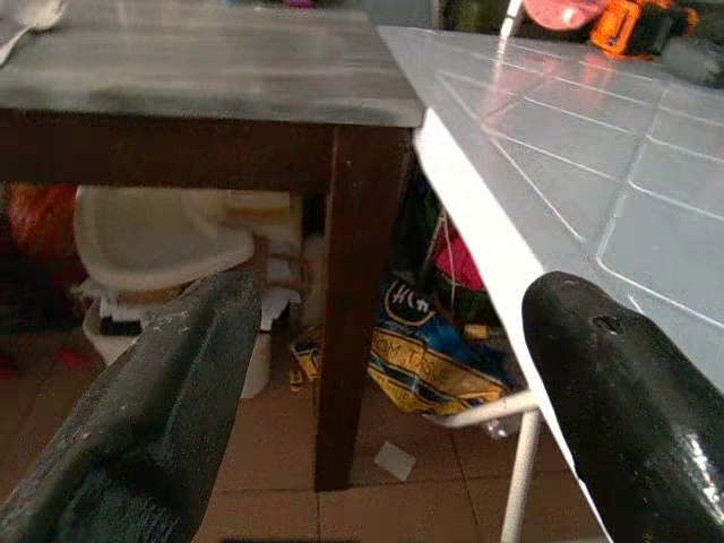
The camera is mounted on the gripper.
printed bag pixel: 436,351
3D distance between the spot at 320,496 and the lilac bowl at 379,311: not in frame
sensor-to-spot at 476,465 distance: 87.7 centimetres
